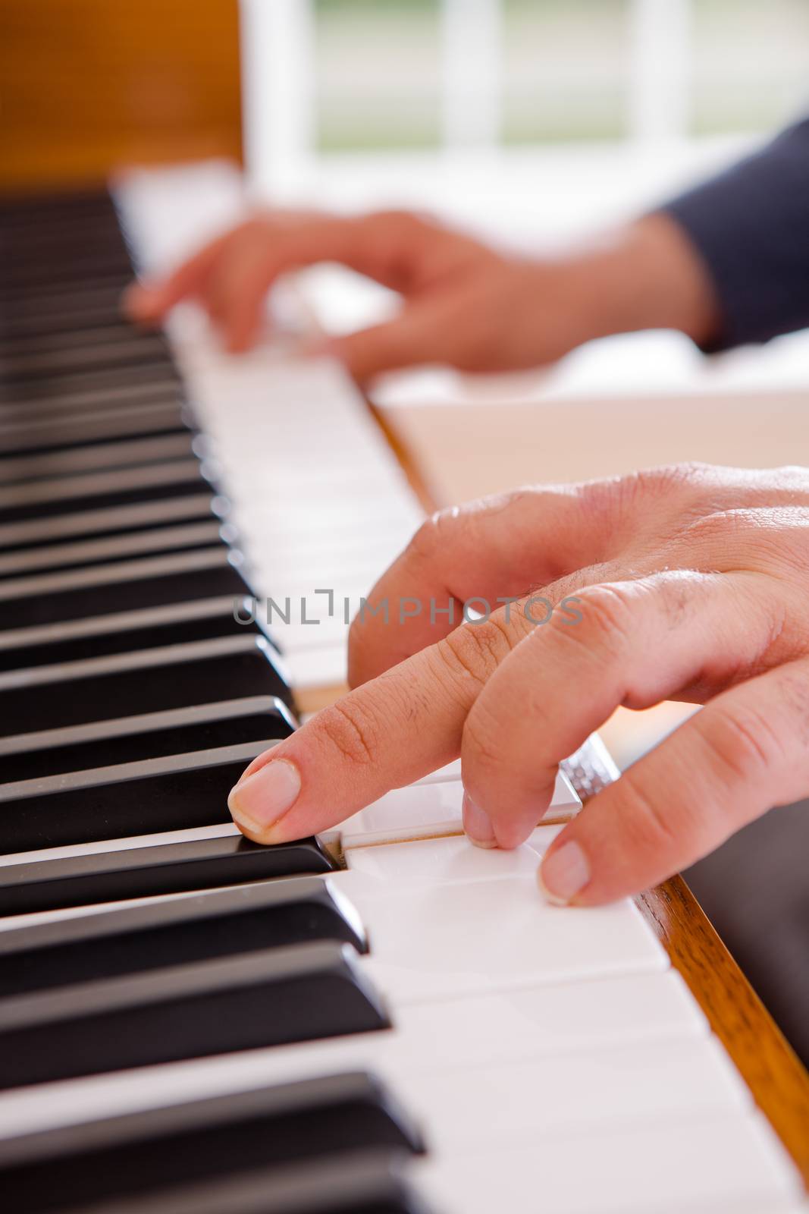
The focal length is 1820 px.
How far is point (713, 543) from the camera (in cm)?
33.8
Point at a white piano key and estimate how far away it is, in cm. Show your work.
Location: (569, 1092)
Endpoints: (412, 1110), (734, 1074)
Size in the image = √((734 - 412)² + (1110 - 1074)²) = 324 px
Physical size ≈ 4.8 cm
Distance from the camera = focal length × physical size / size in the image = 1820 × 4.8 / 324 = 27.0 cm
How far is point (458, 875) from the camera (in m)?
0.31
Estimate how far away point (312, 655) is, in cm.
38.8
